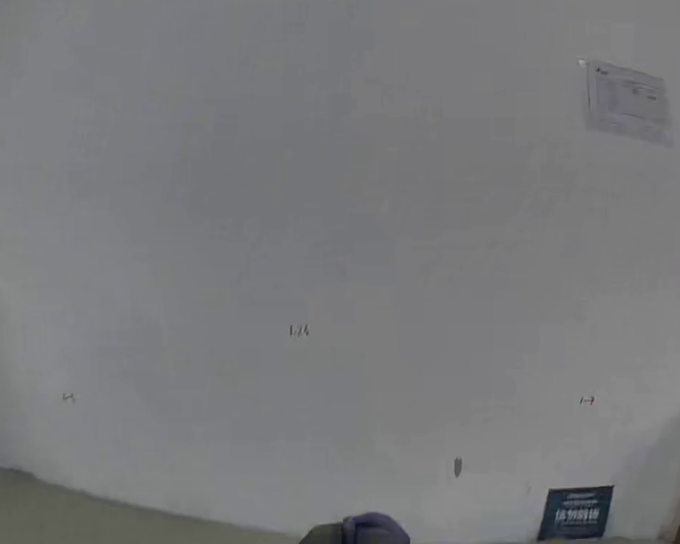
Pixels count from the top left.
What's the depth to point x=404, y=47? (in m) Digits only. 0.763
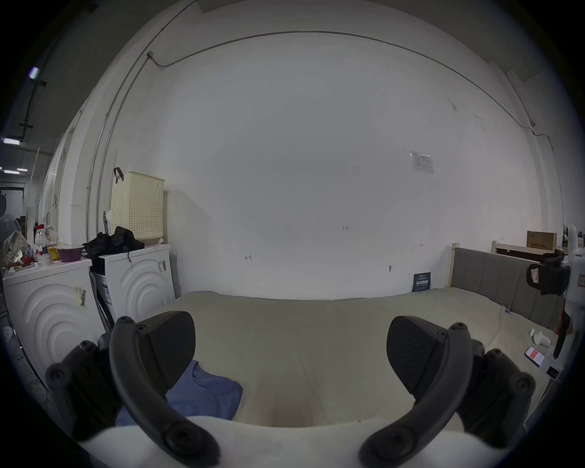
What's the depth to point x=267, y=350? (in m) Digits only. 0.556
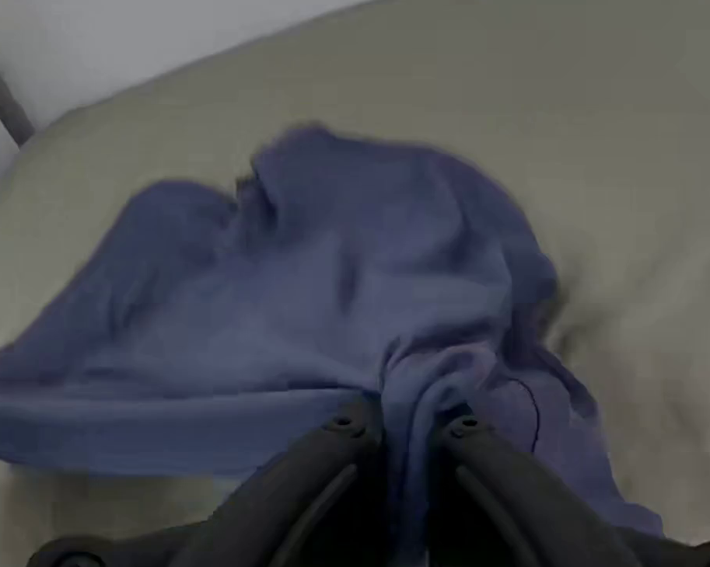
What's the depth to point x=695, y=462? (in m) Digits only. 0.158
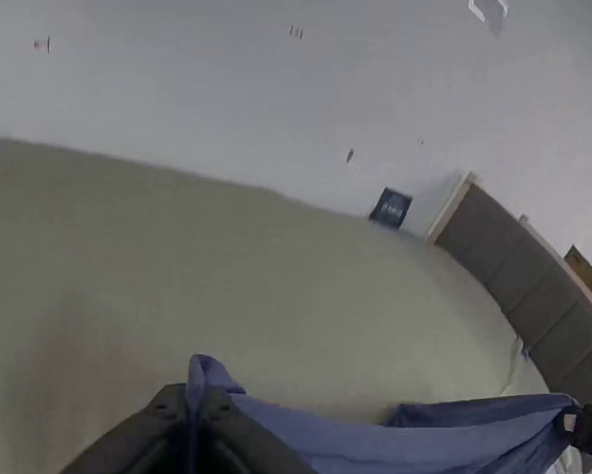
What's the depth to point x=1, y=236? (in m) Digits only. 0.369
